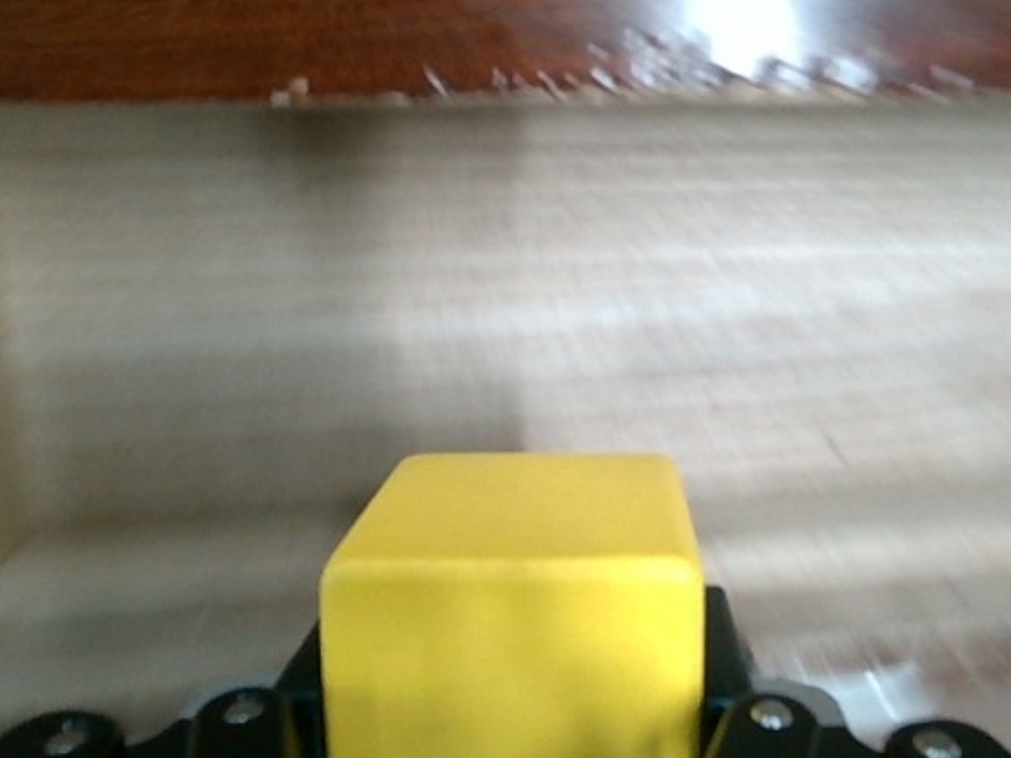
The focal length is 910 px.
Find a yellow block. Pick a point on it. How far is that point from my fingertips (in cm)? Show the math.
Where the fingertips would meet: at (538, 635), depth: about 16.4 cm
Yellow block: at (511, 595), depth: about 12.6 cm
Forward = object depth - fingertip depth = 12.6 - 16.4 = -3.8 cm
Right of the fingertips: about -0.1 cm
Down from the fingertips: about -1.9 cm
Distance = sqrt(forward^2 + right^2 + down^2) = sqrt((-3.8)^2 + (-0.1)^2 + (-1.9)^2) = 4.2 cm
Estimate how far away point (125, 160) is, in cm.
22.4
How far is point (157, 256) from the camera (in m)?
0.229
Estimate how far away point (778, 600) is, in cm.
22.0
